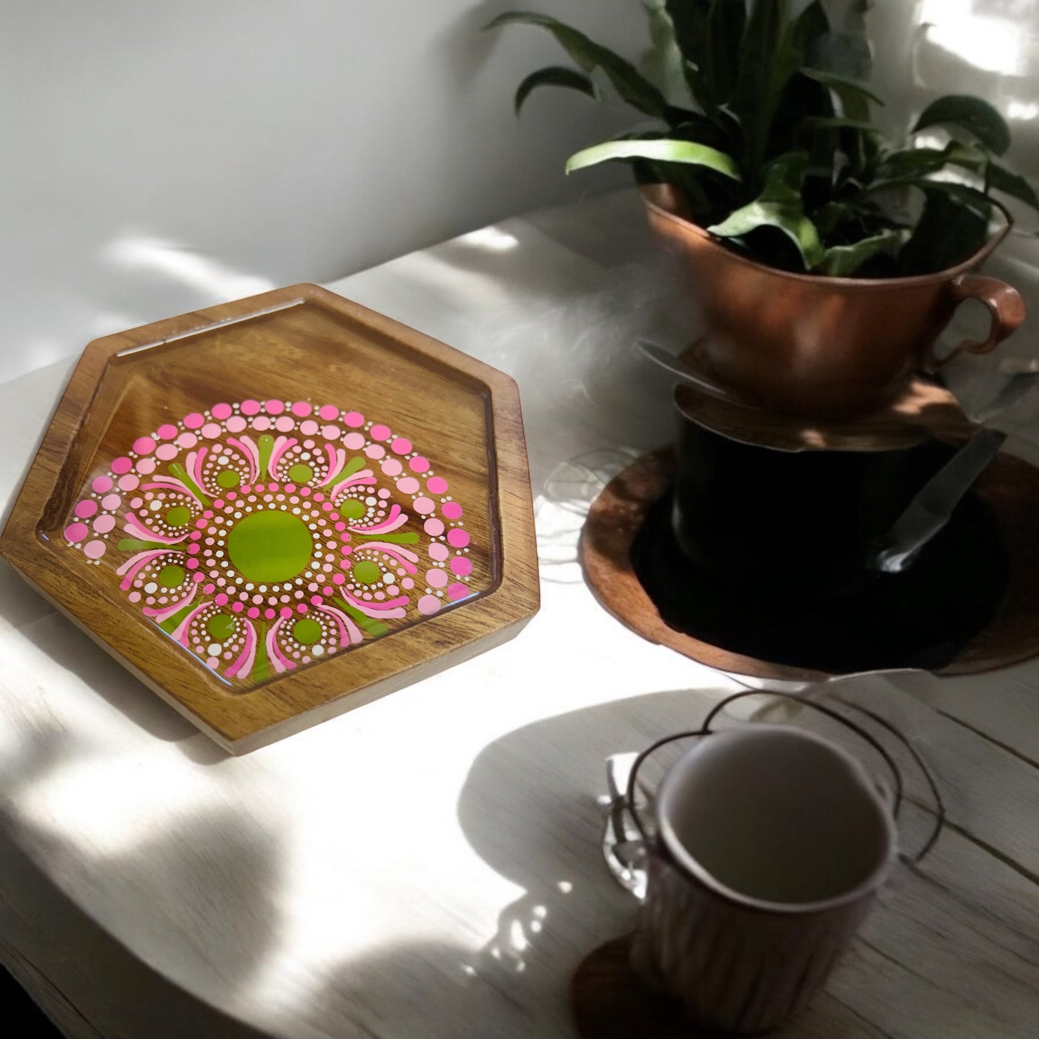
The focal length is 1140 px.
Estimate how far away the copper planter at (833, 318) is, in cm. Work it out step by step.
Edge pixels: (690, 289), (1026, 311)
True size ≈ 18.9 cm
Size in the image = √((1026 − 690)² + (311 − 289)²) = 337 px
Depth = focal length × true size / size in the image = 1140 × 18.9 / 337 = 63.9 cm
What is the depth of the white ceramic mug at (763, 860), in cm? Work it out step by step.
Edge pixels: (759, 724), (759, 1034)
True size ≈ 11.4 cm
Size in the image = 1034 − 724 = 310 px
Depth = focal length × true size / size in the image = 1140 × 11.4 / 310 = 41.9 cm
